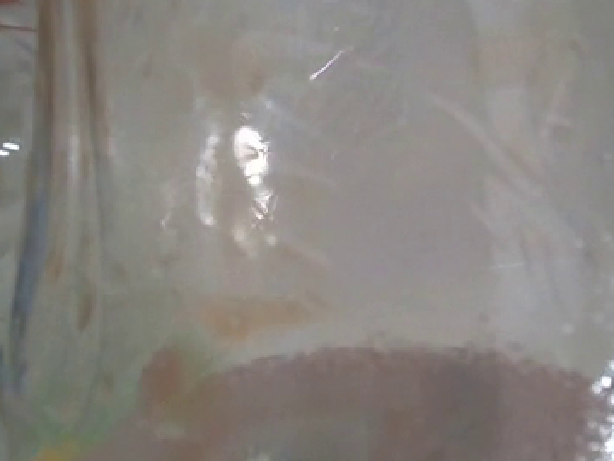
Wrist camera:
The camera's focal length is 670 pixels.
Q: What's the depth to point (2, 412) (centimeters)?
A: Its depth is about 20.2 centimeters.
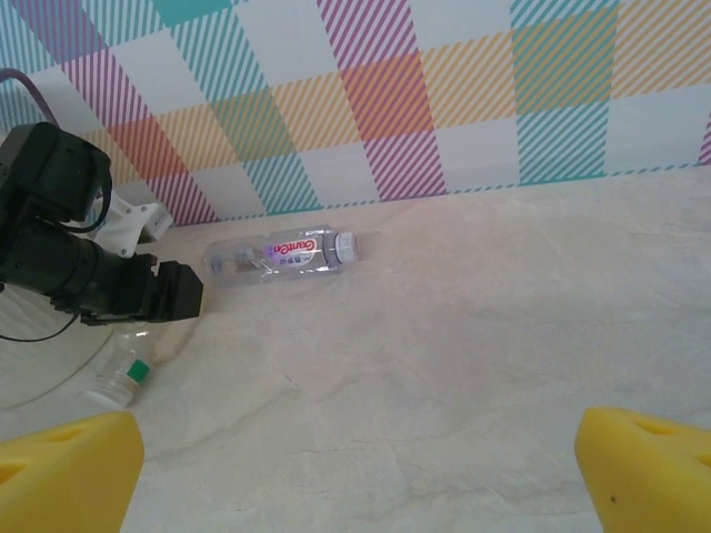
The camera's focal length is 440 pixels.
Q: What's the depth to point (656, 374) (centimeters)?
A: Its depth is about 31.2 centimeters.
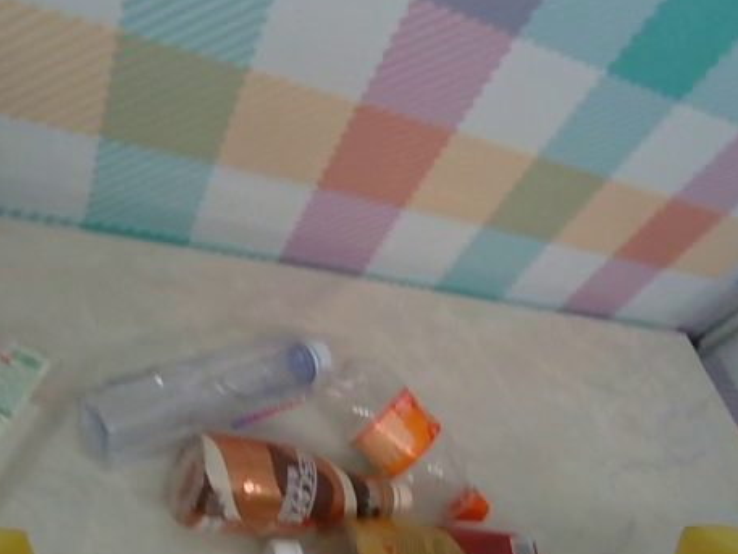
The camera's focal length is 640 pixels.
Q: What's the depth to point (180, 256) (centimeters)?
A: Its depth is about 53.2 centimeters.
